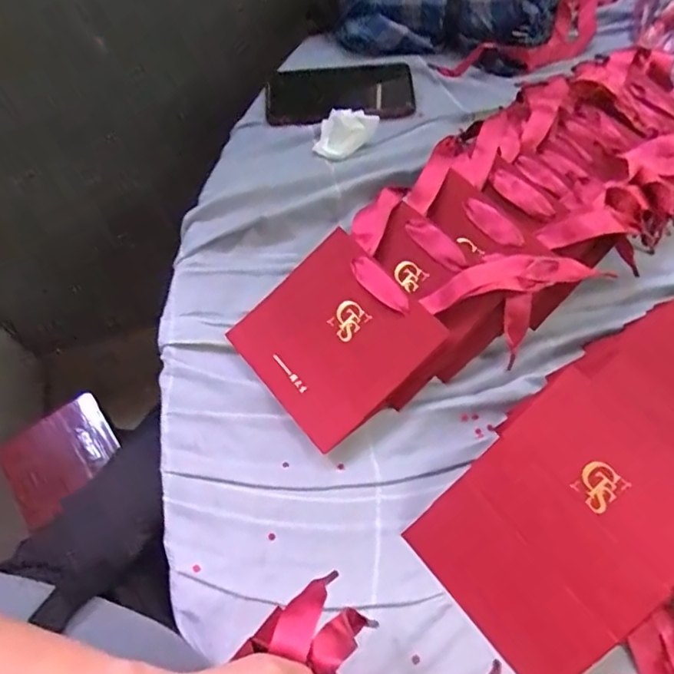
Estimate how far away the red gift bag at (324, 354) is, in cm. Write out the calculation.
Opposite edges: (274, 396), (396, 282)
True size ≈ 13.9 cm
Size in the image = √((396 - 274)² + (396 - 282)²) = 167 px
Focal length ≈ 560 px
Distance = focal length × true size / size in the image = 560 × 13.9 / 167 = 46.6 cm
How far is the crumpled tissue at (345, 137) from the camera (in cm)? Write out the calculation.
Opposite edges: (351, 109), (333, 160)
True size ≈ 5.6 cm
Size in the image = √((351 - 333)² + (160 - 109)²) = 54 px
Distance = focal length × true size / size in the image = 560 × 5.6 / 54 = 58.1 cm
